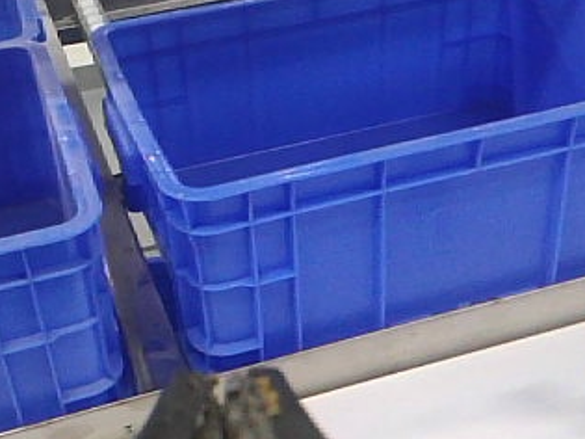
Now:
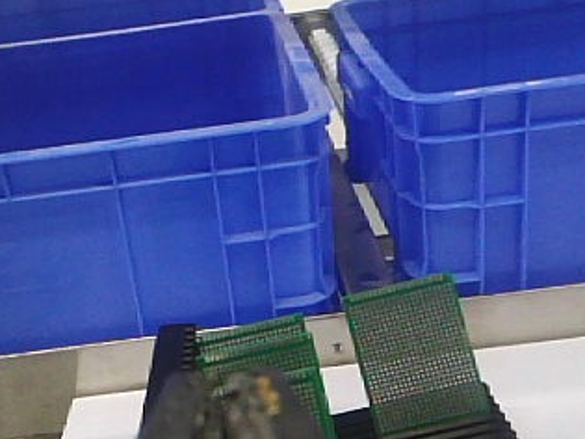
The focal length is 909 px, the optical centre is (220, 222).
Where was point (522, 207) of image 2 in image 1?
[294, 280]
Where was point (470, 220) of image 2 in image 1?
[247, 295]
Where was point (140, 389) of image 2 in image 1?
out of view
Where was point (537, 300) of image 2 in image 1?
[313, 357]
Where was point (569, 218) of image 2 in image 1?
[337, 281]
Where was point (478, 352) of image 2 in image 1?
hidden
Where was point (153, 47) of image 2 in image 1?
out of view
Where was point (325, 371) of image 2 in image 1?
out of view
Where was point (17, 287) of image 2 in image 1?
out of view
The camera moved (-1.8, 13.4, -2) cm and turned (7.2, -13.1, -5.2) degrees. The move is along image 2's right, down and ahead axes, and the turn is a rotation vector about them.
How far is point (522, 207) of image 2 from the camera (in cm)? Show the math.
Match in image 1: (294, 280)
Lens distortion: small
Corrected for the turn = (294, 280) rotated by (-7.2, 13.1, 5.2) degrees = (503, 419)
Disparity in y = 419 − 207 = 212 px
Pixels from centre = 419 − 222 = 197 px
Depth = (focal length × move down − pixels from centre × move ahead) ÷ disparity = (909 × 13.4 − 197 × (-2)) ÷ 212 = (12180.6 − (-394)) ÷ 212 = 12574.6 ÷ 212 = 59.3 cm
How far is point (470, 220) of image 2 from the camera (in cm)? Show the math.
Match in image 1: (247, 295)
Lens distortion: small
Corrected for the turn = (247, 295) rotated by (-7.2, 13.1, 5.2) degrees = (450, 429)
Disparity in y = 429 − 220 = 209 px
Pixels from centre = 429 − 222 = 207 px
Depth = (focal length × move down − pixels from centre × move ahead) ÷ disparity = (909 × 13.4 − 207 × (-2)) ÷ 209 = (12180.6 − (-414)) ÷ 209 = 12594.6 ÷ 209 = 60.3 cm
